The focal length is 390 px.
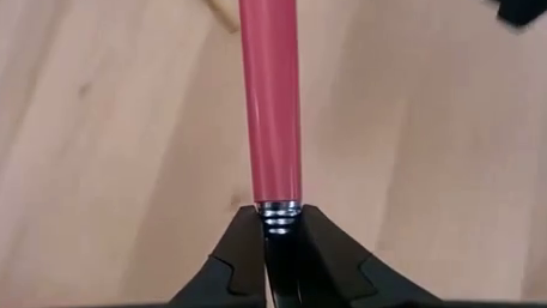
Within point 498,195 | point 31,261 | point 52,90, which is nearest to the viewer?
point 31,261

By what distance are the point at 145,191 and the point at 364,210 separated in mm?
136

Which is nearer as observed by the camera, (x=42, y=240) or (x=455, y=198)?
(x=42, y=240)

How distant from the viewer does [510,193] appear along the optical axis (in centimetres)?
26.0

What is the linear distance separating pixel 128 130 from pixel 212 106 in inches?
2.17

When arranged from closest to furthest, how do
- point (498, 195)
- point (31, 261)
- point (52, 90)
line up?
point (31, 261)
point (52, 90)
point (498, 195)

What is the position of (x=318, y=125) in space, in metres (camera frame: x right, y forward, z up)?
(0.028, 0.255, 0.018)

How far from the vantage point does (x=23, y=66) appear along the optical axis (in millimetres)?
239

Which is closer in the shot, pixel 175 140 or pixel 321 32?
pixel 175 140

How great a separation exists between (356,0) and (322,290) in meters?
0.250

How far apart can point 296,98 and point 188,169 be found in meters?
0.152

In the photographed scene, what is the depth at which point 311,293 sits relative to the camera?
3.01 inches

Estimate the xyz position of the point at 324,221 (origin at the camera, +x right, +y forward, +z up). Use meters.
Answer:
(0.012, 0.094, -0.016)

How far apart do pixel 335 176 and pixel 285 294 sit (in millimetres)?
163

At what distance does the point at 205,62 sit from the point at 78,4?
9.6 cm

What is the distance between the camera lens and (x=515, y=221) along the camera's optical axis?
25.6 cm

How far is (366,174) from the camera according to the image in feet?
0.824

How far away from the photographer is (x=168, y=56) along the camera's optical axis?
0.252 m

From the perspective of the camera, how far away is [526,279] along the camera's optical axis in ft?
0.816

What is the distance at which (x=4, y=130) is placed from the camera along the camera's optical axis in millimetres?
228

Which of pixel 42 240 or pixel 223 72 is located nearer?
pixel 42 240

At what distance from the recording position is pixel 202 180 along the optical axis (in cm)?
23.7

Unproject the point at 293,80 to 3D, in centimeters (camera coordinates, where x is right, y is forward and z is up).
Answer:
(0.5, 9.8, 1.8)
